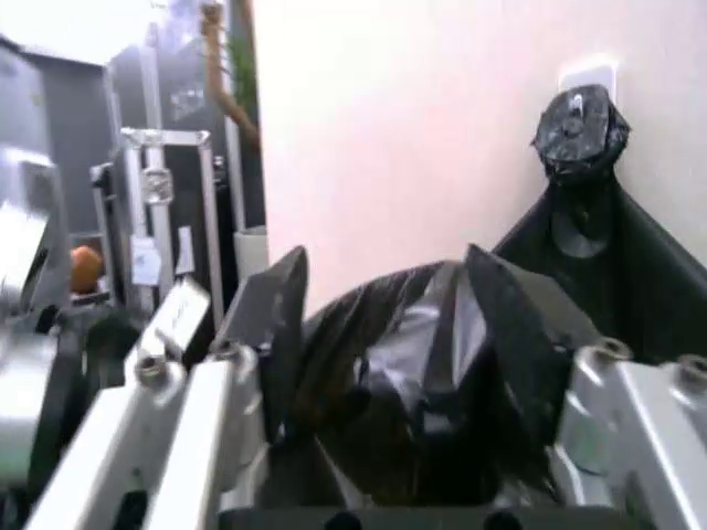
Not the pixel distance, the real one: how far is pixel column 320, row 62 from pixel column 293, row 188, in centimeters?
roughly 18.3 cm
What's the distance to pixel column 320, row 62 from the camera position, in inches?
roughly 24.3 in
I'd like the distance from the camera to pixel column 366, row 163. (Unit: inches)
roughly 22.5 in
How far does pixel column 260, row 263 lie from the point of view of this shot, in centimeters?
roughly 110.2 cm
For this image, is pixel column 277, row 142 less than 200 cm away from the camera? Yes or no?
yes
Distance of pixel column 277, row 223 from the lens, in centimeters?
roughly 75.3 cm
